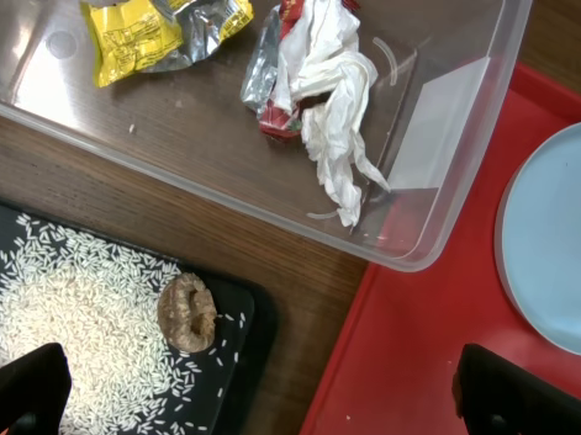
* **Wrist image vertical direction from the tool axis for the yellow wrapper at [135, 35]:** Up.
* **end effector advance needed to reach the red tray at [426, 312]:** 17.5 centimetres.
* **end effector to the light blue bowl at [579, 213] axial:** 22.7 centimetres.
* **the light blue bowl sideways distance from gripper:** 25.9 centimetres right.
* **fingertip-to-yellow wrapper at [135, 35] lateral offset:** 8.2 centimetres left.
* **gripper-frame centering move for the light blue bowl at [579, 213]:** 25.9 centimetres right and 6.5 centimetres down.
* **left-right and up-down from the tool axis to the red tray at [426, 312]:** 12.4 centimetres right and 12.5 centimetres down.
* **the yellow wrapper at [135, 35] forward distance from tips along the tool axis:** 20.7 centimetres.
